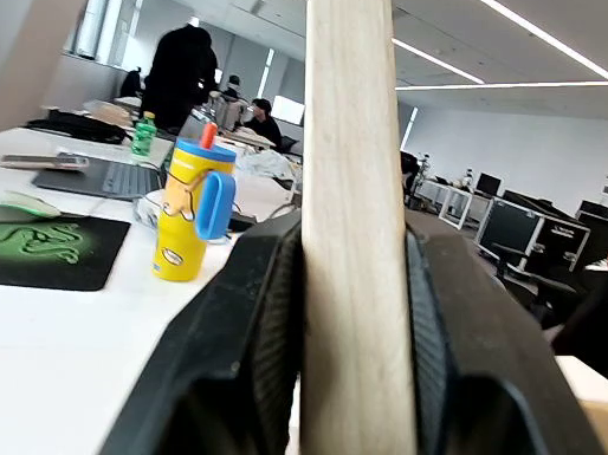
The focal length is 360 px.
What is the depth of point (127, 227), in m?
0.67
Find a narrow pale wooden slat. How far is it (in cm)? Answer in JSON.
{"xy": [356, 404], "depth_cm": 6.7}
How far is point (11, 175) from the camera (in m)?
0.73
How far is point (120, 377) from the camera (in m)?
0.34
